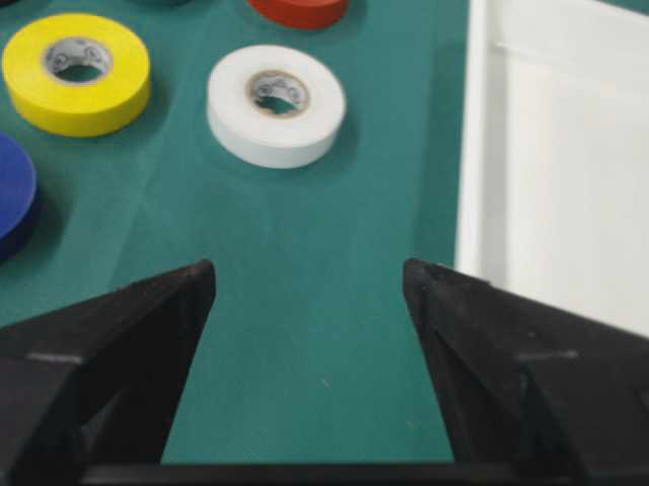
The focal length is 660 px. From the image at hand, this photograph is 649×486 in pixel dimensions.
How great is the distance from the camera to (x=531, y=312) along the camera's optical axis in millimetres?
106

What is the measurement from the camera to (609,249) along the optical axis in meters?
0.375

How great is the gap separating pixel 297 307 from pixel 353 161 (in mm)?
100

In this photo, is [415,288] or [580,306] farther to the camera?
[580,306]

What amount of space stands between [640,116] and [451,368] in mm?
381

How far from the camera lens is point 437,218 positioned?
0.364m

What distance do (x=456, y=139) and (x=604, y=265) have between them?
0.112 m

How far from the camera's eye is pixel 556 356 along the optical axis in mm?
88

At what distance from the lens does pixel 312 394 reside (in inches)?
11.73

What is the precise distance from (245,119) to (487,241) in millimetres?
146

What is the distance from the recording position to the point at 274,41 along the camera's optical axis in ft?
1.355

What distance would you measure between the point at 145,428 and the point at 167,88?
0.291 m

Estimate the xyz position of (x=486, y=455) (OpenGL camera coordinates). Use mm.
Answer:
(29, -35, -115)

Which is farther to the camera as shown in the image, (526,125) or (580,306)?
(526,125)

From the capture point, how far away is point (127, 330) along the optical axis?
3.98 inches

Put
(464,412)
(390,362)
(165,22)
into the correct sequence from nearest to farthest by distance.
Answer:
(464,412), (390,362), (165,22)

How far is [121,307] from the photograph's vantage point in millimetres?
112

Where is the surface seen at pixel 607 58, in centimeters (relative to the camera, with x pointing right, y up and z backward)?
(19.4, 13.2, -44.5)

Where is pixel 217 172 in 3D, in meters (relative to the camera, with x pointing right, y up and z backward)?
(-0.055, 0.043, -0.352)

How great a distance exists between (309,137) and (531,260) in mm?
138

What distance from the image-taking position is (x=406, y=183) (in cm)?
37.3

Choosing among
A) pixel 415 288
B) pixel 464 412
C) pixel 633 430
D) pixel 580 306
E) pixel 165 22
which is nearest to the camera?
pixel 633 430

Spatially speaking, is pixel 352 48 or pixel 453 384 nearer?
pixel 453 384
